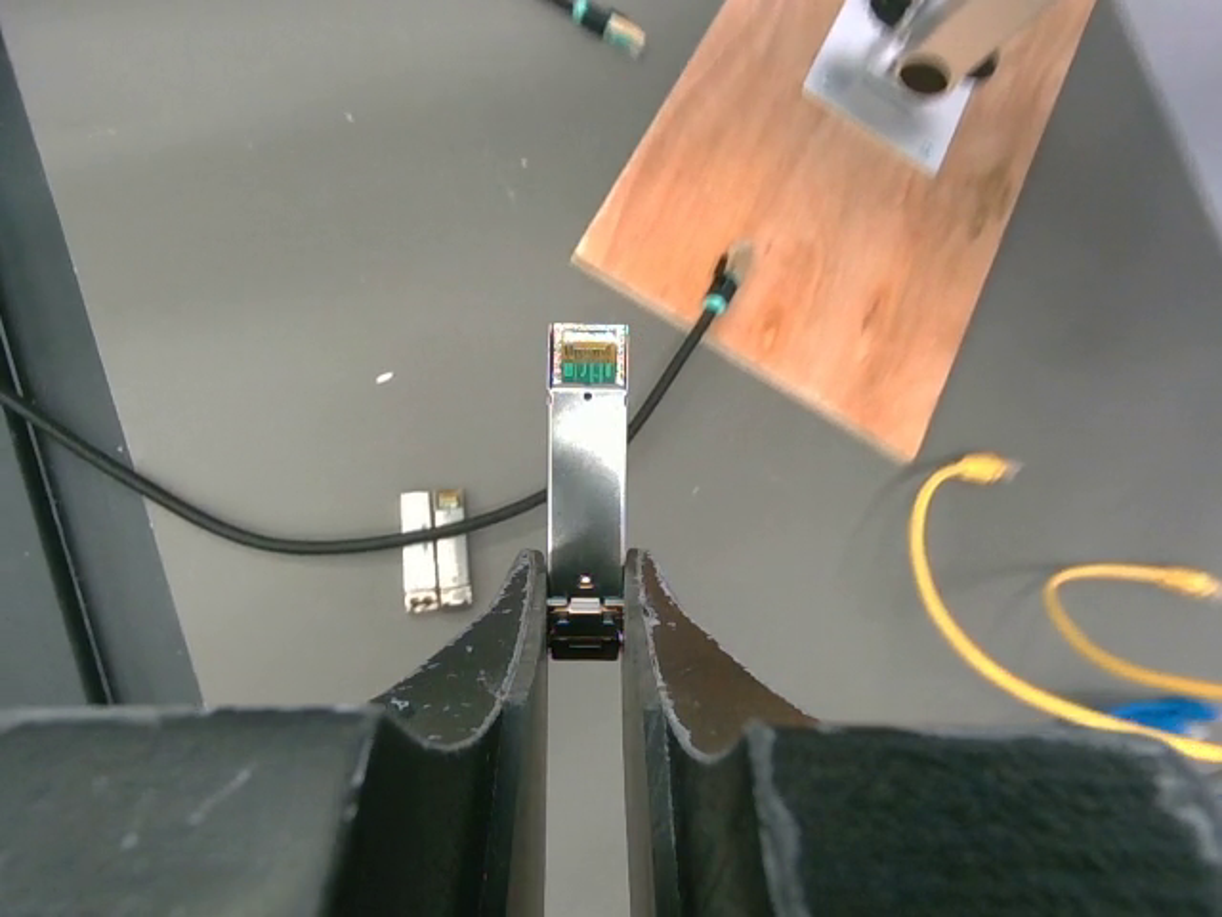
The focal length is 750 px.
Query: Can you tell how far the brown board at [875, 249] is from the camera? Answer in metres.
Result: That's 0.439 metres.
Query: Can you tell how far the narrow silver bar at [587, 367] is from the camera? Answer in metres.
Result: That's 0.122 metres.
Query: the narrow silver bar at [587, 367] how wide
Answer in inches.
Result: Maybe 0.5 inches.
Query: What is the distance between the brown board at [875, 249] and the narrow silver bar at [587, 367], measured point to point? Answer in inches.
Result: The distance is about 14.6 inches.
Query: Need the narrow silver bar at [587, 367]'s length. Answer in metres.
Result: It measures roughly 0.047 metres.
